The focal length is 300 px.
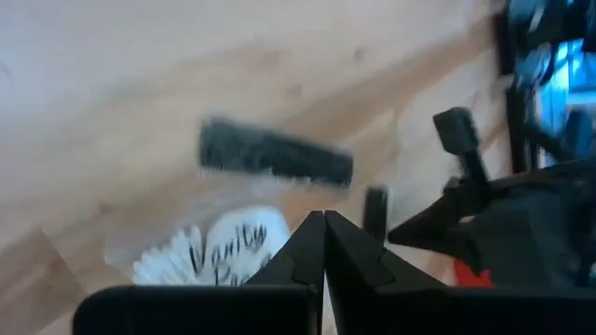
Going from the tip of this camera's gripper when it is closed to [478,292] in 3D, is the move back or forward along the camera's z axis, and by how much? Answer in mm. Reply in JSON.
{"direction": "back", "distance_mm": 75}

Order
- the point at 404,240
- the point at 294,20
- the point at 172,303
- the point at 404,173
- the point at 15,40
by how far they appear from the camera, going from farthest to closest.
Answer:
the point at 404,173
the point at 404,240
the point at 294,20
the point at 15,40
the point at 172,303

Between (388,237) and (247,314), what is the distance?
0.266 metres

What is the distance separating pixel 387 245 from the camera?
290 mm

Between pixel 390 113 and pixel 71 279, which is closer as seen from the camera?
pixel 71 279

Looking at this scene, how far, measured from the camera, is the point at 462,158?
8.83 inches

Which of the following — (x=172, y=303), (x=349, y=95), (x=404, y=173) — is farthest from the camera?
(x=404, y=173)

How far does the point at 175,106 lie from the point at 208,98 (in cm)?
1.9

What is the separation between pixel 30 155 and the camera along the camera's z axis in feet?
0.406

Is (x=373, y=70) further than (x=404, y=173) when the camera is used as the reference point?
No

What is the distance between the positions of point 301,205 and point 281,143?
0.047 metres

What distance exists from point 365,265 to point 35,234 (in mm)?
140

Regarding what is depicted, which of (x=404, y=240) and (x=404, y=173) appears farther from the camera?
(x=404, y=173)

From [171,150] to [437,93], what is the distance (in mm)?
292

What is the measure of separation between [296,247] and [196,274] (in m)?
0.120

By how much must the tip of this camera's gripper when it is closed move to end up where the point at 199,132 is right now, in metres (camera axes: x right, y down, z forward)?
(-0.066, -0.040, 0.059)

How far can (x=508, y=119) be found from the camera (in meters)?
0.482

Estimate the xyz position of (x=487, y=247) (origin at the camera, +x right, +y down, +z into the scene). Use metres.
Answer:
(0.113, 0.046, 0.181)

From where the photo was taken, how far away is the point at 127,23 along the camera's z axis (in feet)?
0.471

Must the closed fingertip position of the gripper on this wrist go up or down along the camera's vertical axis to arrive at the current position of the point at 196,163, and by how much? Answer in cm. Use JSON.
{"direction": "up", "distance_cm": 2.3}

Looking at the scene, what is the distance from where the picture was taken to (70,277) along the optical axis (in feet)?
0.440

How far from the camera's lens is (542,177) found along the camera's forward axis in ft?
0.643

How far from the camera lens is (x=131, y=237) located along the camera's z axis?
149 mm

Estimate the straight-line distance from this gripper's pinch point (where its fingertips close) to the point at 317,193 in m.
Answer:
0.117

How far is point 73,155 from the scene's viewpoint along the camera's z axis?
133mm

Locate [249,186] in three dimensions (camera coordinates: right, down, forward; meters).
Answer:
(-0.032, 0.010, 0.190)

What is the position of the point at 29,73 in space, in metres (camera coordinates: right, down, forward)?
(-0.111, -0.040, 0.122)
